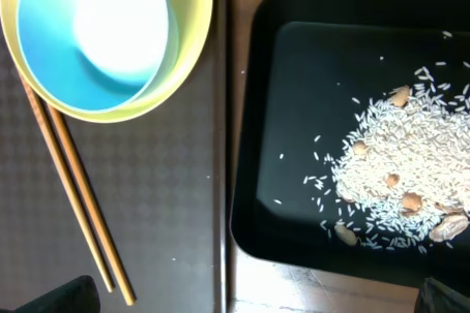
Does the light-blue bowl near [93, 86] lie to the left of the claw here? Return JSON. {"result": true}
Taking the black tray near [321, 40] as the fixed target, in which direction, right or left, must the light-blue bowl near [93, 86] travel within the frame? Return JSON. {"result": "right"}
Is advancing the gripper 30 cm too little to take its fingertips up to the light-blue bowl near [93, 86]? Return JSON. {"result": false}
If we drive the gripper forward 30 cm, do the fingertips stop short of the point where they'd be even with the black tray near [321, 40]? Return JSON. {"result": false}
